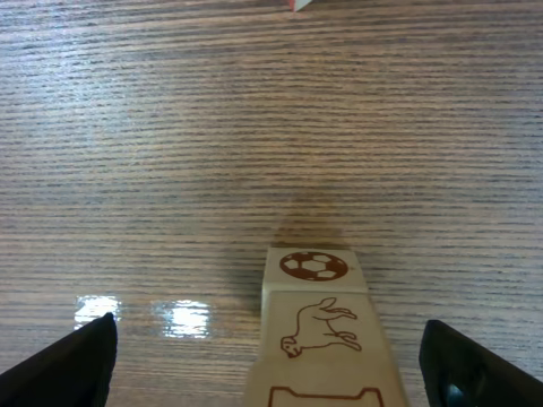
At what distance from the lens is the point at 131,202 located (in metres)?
0.134

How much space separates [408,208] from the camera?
128 mm

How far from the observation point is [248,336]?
0.147m

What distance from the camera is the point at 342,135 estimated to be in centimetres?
12.2

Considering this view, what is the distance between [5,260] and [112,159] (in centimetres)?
6.5

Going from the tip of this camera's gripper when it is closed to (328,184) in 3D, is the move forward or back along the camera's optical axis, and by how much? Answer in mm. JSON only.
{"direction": "forward", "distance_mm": 32}

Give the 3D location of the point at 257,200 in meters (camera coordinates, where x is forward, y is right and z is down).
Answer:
(0.130, -0.005, -0.001)

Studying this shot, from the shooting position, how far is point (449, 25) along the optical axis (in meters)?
0.110

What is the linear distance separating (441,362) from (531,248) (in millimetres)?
72

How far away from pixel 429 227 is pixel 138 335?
0.121 m

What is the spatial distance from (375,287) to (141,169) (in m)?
0.096

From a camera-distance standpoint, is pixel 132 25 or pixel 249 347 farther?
pixel 249 347

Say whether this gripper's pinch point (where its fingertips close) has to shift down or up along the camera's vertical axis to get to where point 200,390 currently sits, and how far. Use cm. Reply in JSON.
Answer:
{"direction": "down", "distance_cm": 4.6}

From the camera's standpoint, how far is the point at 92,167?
13.1 cm

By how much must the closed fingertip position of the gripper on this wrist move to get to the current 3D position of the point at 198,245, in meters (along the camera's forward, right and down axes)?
(0.042, -0.026, -0.019)

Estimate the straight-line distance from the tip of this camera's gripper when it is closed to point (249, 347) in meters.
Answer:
0.059

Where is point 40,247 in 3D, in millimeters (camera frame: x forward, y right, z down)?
(142, -91, 17)

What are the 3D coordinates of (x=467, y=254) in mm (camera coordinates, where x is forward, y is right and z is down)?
(131, 70, 18)

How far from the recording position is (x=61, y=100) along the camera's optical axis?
12.5 cm

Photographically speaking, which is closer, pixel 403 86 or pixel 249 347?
pixel 403 86

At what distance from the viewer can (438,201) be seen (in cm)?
12.6

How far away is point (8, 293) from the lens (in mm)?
149

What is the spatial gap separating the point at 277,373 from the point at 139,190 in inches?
3.37

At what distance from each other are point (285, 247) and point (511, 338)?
9.3cm
